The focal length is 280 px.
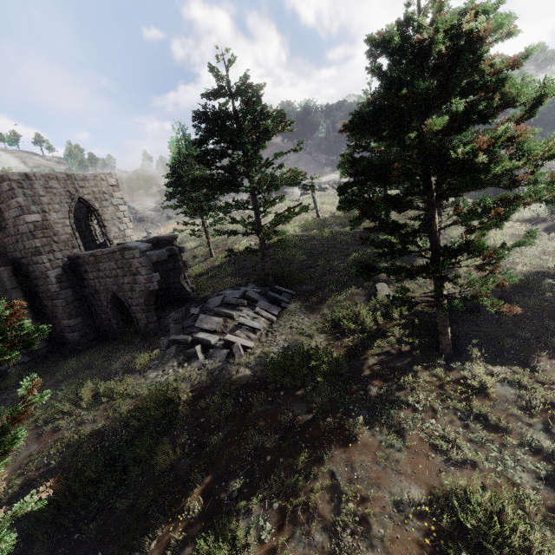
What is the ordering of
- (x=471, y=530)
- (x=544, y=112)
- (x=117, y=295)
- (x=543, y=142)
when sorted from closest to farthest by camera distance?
(x=471, y=530) → (x=543, y=142) → (x=117, y=295) → (x=544, y=112)

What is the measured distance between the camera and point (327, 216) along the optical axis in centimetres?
3036

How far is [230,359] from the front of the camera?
10969 mm

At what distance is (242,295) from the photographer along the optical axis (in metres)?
14.4

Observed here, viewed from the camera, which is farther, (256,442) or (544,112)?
(544,112)

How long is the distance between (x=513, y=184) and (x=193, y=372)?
11671 mm

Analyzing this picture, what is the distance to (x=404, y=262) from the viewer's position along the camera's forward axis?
53.8ft

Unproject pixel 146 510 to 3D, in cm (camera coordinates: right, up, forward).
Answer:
(-317, -565, 673)

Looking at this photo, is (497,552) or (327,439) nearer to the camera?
(497,552)

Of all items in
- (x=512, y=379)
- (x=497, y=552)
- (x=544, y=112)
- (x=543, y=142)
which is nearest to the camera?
(x=497, y=552)

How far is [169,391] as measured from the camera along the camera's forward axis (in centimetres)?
1015

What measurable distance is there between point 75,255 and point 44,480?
1075 cm

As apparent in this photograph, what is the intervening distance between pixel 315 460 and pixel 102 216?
1809cm

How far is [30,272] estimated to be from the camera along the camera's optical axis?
15445 millimetres

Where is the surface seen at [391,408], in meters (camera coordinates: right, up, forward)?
(3.00, -3.46, 7.30)

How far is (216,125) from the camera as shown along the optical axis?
511 inches

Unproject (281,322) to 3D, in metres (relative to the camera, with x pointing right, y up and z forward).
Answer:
(0.18, -2.03, 12.63)

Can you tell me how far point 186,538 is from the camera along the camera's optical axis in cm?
579

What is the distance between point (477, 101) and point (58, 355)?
2126 centimetres

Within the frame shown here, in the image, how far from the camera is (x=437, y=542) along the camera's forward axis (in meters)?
4.79

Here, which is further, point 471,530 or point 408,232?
point 408,232

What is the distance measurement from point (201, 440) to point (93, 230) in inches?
751

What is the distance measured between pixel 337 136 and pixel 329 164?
721 centimetres
